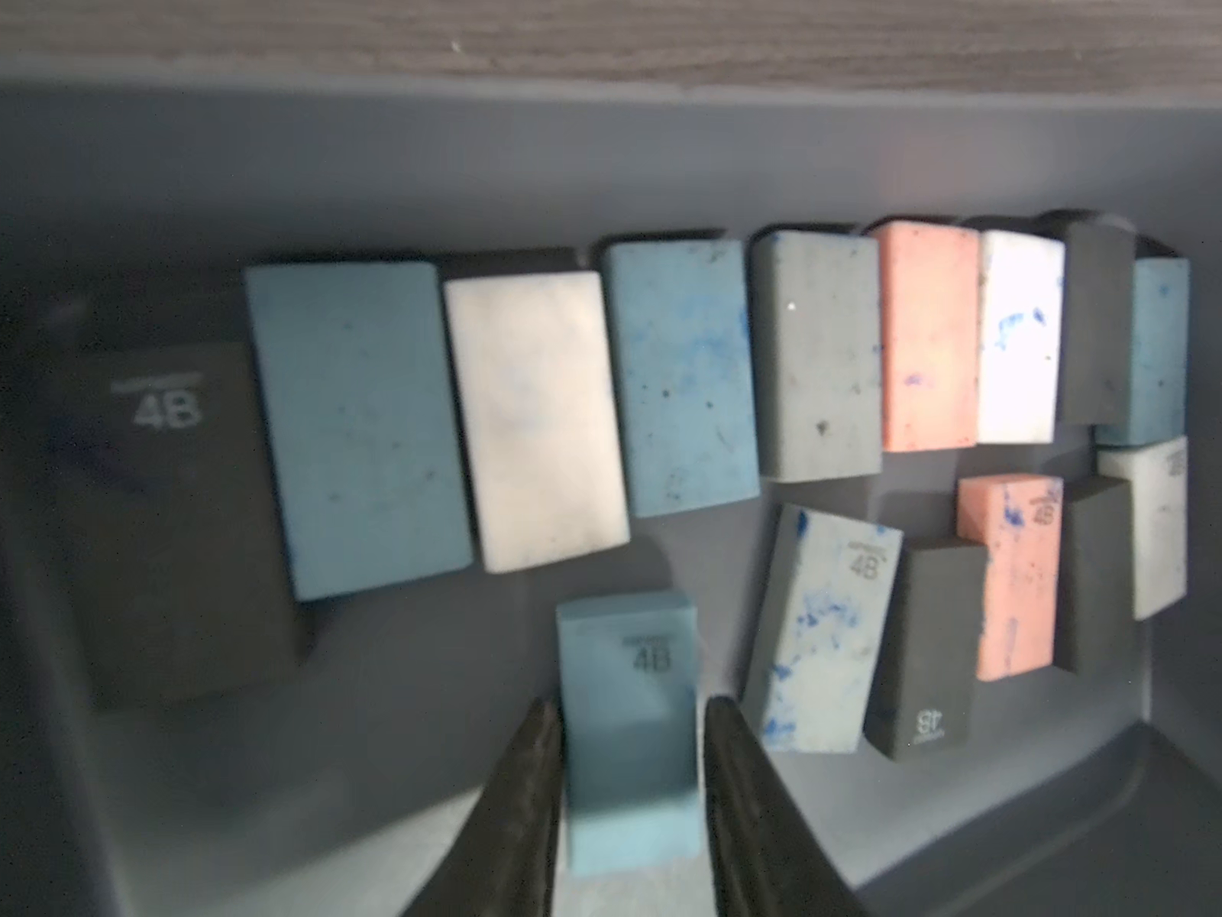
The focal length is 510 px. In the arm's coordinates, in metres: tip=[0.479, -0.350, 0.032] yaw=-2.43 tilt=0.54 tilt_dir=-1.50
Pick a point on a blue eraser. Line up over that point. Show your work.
Blue eraser: at (628, 730)
Spot straight below the gripper: (625, 730)
Gap right in the image ≈ -0.003 m
Gap up in the image ≈ 0.005 m
Image right, in the arm's axes = (cos(yaw), sin(yaw)) = (cos(-2.43), sin(-2.43)) = (-0.757, -0.653)
Image up, in the arm's axes = (-sin(yaw), cos(yaw)) = (0.653, -0.757)
Move = gap right · image right + gap up · image up = -0.003 · (-0.757, -0.653) + 0.005 · (0.653, -0.757) = (0.006, -0.002) m
Goal = tip + move = (0.479, -0.350) + (0.006, -0.002) = (0.485, -0.352) m
Distance to move = √(0.006² + (-0.002)²) = 0.006 m
Lined up already (within 0.02 m)? 0.006 < 0.02, so yes
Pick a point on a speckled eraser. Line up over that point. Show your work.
Speckled eraser: at (822, 627)
Spot straight below the gripper: (625, 730)
Gap right in the image ≈ 0.039 m
Gap up in the image ≈ 0.015 m
Image right, in the arm's axes = (cos(yaw), sin(yaw)) = (cos(-2.43), sin(-2.43)) = (-0.757, -0.653)
Image up, in the arm's axes = (-sin(yaw), cos(yaw)) = (0.653, -0.757)
Move = gap right · image right + gap up · image up = 0.039 · (-0.757, -0.653) + 0.015 · (0.653, -0.757) = (-0.020, -0.037) m
Goal = tip + move = (0.479, -0.350) + (-0.020, -0.037) = (0.459, -0.387) m
Distance to move = √((-0.020)² + (-0.037)²) = 0.042 m
Lined up already (within 0.02 m)? 0.042 ≥ 0.02, so no
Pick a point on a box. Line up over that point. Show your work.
Box: at (353, 714)
Spot straight below the gripper: (625, 730)
Gap right in the image ≈ -0.046 m
Gap up in the image ≈ 0.008 m
Image right, in the arm's axes = (cos(yaw), sin(yaw)) = (cos(-2.43), sin(-2.43)) = (-0.757, -0.653)
Image up, in the arm's axes = (-sin(yaw), cos(yaw)) = (0.653, -0.757)
Move = gap right · image right + gap up · image up = -0.046 · (-0.757, -0.653) + 0.008 · (0.653, -0.757) = (0.040, 0.024) m
Goal = tip + move = (0.479, -0.350) + (0.040, 0.024) = (0.519, -0.326) m
Distance to move = √(0.040² + 0.024²) = 0.047 m
Lined up already (within 0.02 m)? 0.047 ≥ 0.02, so no
